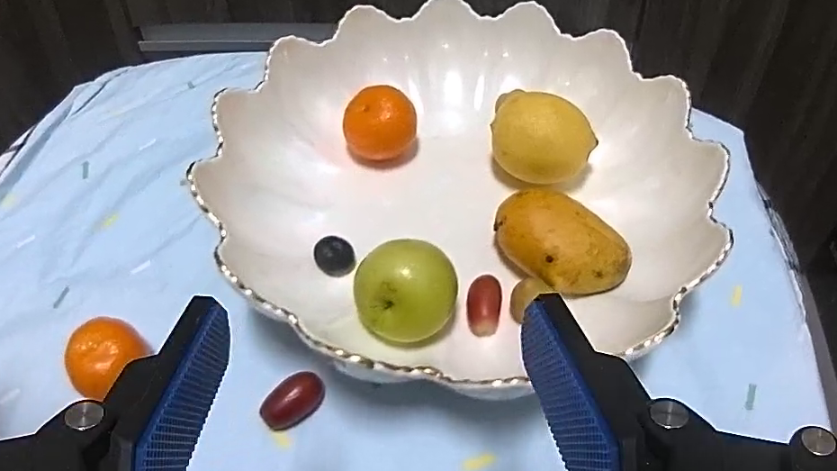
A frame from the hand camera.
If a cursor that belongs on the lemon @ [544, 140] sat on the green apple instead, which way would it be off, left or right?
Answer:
left
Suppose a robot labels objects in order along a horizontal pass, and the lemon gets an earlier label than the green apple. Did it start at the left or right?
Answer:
right
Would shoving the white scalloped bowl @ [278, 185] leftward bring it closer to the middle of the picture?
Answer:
no
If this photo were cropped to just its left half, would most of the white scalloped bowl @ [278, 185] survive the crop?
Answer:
yes
